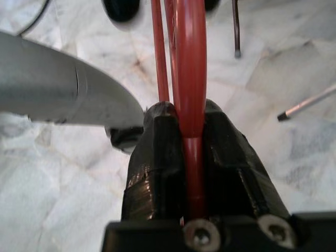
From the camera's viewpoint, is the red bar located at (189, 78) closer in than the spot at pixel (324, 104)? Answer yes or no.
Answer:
Yes
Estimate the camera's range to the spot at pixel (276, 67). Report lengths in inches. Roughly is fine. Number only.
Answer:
34
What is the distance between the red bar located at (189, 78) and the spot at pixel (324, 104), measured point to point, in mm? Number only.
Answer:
884
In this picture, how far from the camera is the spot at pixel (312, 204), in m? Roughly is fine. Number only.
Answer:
0.62
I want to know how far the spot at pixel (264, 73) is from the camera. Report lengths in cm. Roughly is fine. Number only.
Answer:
86
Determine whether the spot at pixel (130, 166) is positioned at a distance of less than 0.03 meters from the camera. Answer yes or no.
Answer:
No
